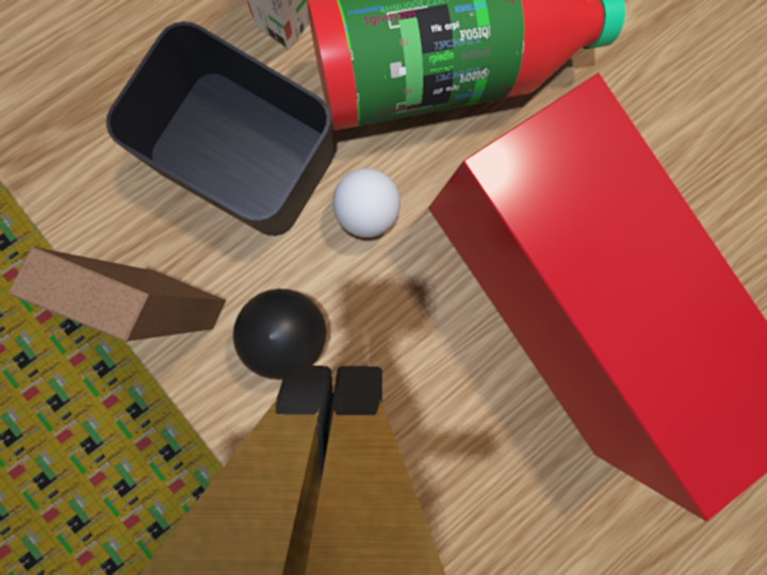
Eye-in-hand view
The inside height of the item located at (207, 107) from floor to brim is 4.7 centimeters.
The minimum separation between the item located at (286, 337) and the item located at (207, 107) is 3.7 centimeters.
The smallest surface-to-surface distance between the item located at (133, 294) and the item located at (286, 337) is 1.8 centimeters.
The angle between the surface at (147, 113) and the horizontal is 90 deg.
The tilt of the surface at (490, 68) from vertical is 35 deg.
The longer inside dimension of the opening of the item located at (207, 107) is 10.2 centimeters.
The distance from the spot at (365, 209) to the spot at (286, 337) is 8.6 centimeters.
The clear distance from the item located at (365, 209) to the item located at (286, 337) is 4.8 centimeters.
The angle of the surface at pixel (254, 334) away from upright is 68 deg.
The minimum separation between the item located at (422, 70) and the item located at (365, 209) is 2.7 centimeters.
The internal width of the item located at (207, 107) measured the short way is 7.7 centimeters.
